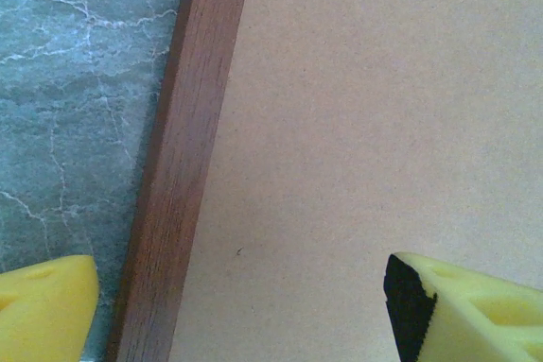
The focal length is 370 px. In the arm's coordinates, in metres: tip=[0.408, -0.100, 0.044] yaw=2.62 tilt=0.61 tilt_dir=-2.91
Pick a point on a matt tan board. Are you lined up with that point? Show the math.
Matt tan board: at (379, 132)
Going straight down, the gripper lands at: (199, 239)
Error right in the image ≈ 0.076 m
Error up in the image ≈ 0.032 m
Image right, in the arm's axes = (cos(yaw), sin(yaw)) = (cos(2.62), sin(2.62)) = (-0.867, 0.498)
Image up, in the arm's axes = (-sin(yaw), cos(yaw)) = (-0.498, -0.867)
Move = error right × image right + error up × image up = 0.076 × (-0.867, 0.498) + 0.032 × (-0.498, -0.867) = (-0.082, 0.010) m
New position = tip + move = (0.408, -0.100) + (-0.082, 0.010) = (0.326, -0.090) m
Distance to move = √((-0.082)² + 0.010²) = 0.083 m
Lined up (within 0.02 m)? 0.083 ≥ 0.02, so no
